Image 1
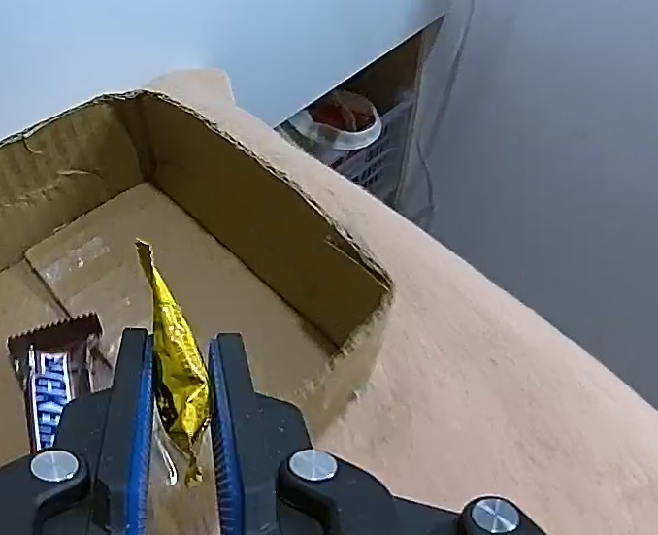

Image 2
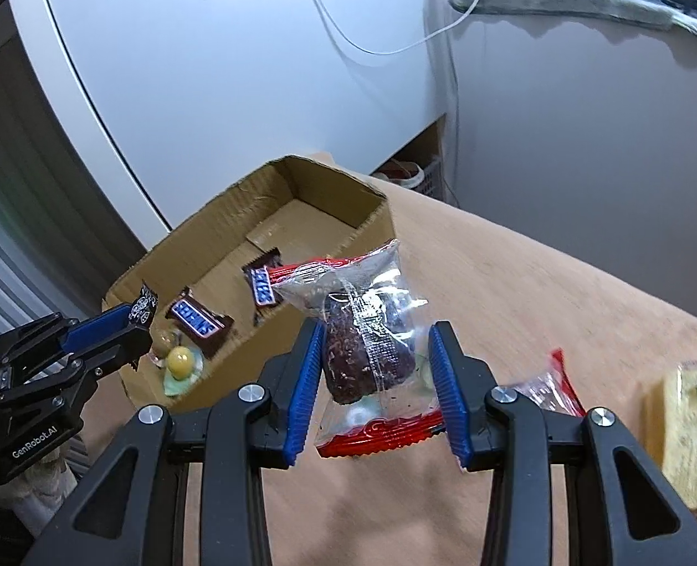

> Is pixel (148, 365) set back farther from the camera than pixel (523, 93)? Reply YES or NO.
NO
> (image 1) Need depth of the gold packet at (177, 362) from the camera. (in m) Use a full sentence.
The gold packet at (177, 362) has a depth from the camera of 0.112 metres.
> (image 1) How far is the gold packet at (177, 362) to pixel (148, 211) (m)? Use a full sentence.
The distance from the gold packet at (177, 362) to pixel (148, 211) is 0.192 metres.
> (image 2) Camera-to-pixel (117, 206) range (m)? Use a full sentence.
Pixel (117, 206) is at a depth of 0.315 metres.
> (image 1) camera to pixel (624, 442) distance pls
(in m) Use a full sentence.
The depth of pixel (624, 442) is 0.234 metres.
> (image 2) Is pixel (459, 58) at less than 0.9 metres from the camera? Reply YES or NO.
YES
